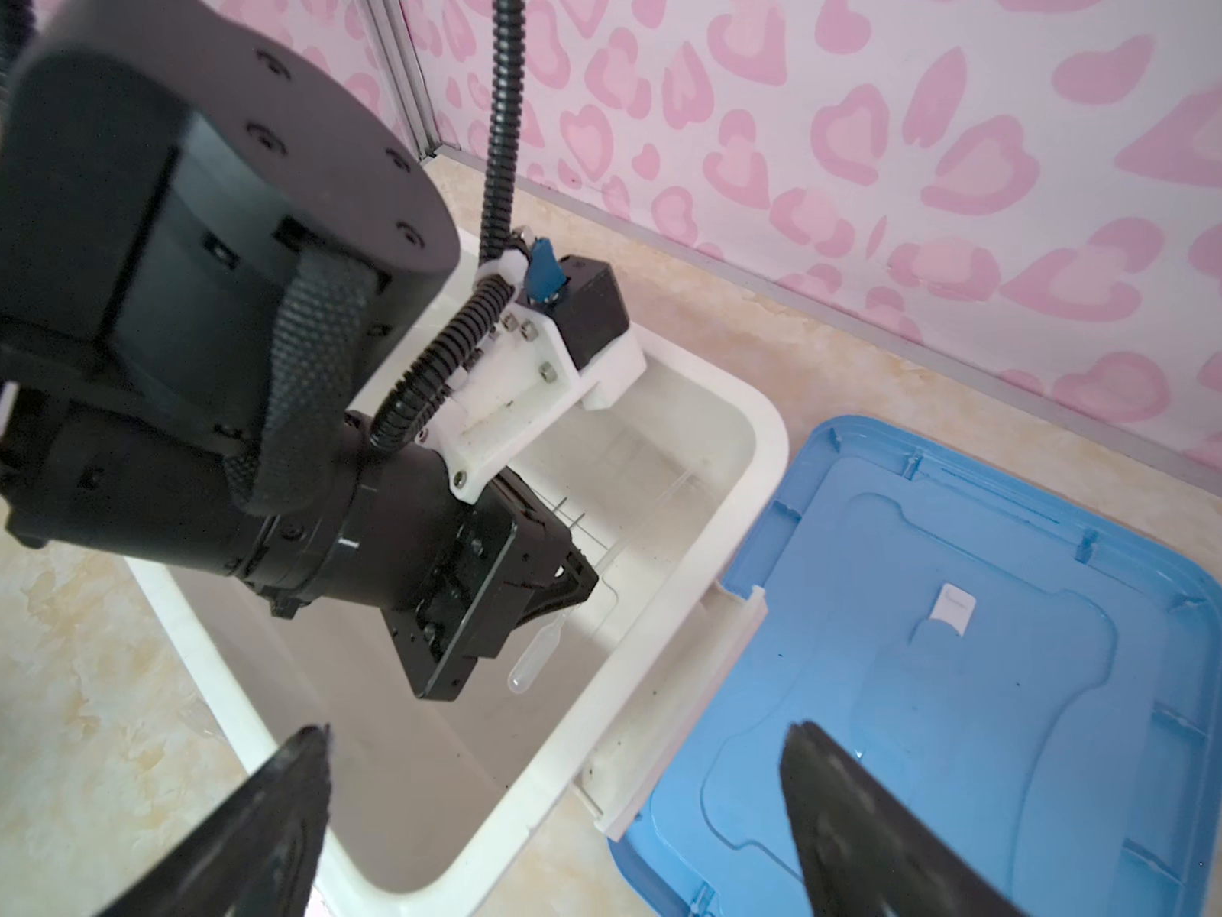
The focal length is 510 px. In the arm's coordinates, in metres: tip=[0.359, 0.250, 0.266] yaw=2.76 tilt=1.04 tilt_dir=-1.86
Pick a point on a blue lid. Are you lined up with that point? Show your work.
Blue lid: pixel (1039, 720)
Spot straight below the gripper: (592, 776)
Gap right in the picture ≈ 0.242 m
Gap up in the picture ≈ 0.028 m
Picture right, in the arm's axes = (cos(yaw), sin(yaw)) = (cos(2.76), sin(2.76)) = (-0.928, 0.372)
Picture up, in the arm's axes = (-sin(yaw), cos(yaw)) = (-0.372, -0.928)
Move = gap right * picture right + gap up * picture up = 0.242 * (-0.928, 0.372) + 0.028 * (-0.372, -0.928) = (-0.235, 0.064) m
Target = tip + move = (0.359, 0.250) + (-0.235, 0.064) = (0.124, 0.314) m
Length of the move = sqrt((-0.235)^2 + 0.064^2) = 0.244 m
Lined up (within 0.02 m)? 0.244 >= 0.02, so no
